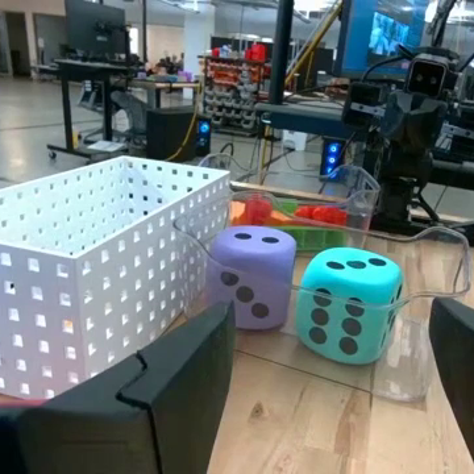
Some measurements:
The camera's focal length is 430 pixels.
Weighing the teal die at (344, 329) against the white basket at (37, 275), the one closer to the hand is the white basket.
The distance from the fingertips to the purple die at (254, 250) is 28.7 cm.
